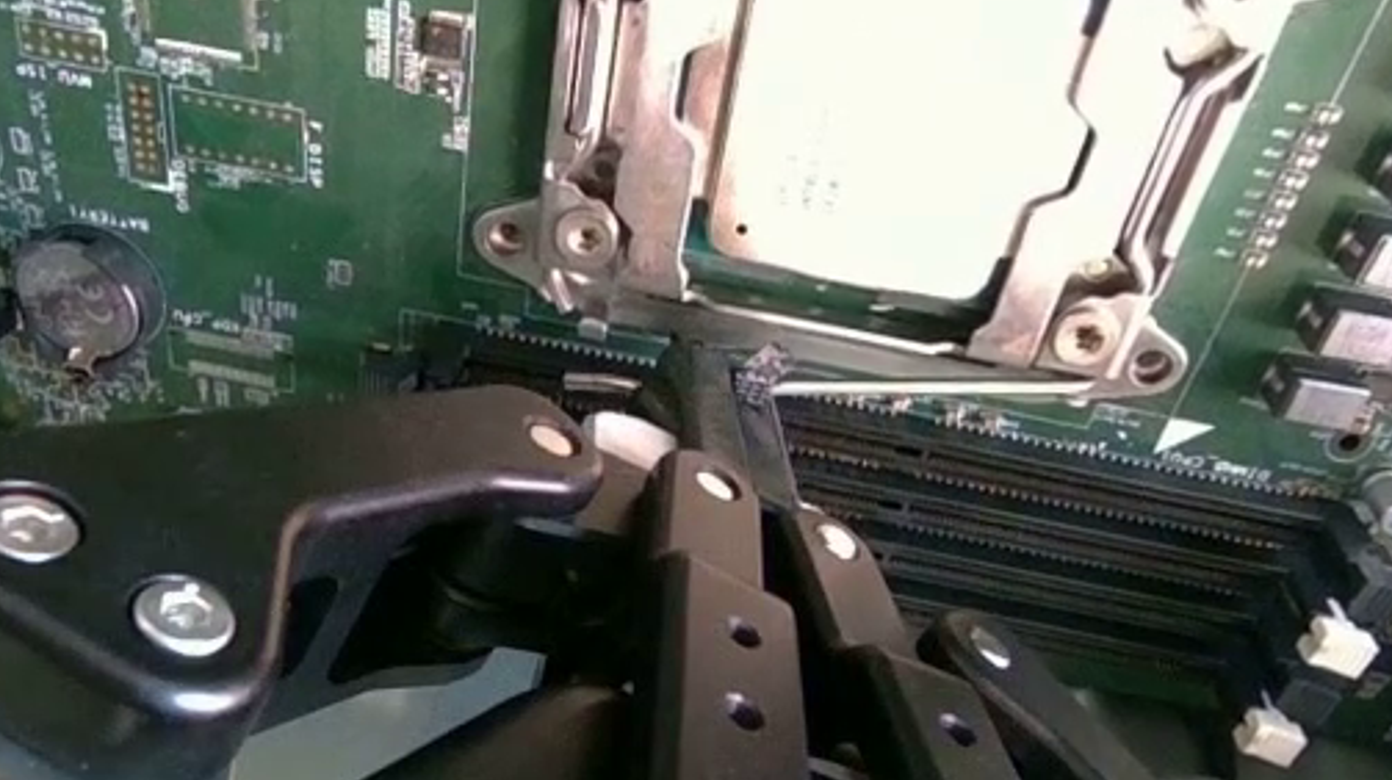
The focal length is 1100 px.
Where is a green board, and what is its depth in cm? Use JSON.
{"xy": [239, 181], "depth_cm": 16.1}
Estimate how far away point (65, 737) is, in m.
0.068
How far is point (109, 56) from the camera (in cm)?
15.4
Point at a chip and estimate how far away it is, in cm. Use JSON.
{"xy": [906, 98], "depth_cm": 13.3}
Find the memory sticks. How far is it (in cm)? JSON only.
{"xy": [1041, 510], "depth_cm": 17.2}
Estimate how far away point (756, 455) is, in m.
0.132
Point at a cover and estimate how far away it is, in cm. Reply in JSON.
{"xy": [621, 98], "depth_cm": 14.0}
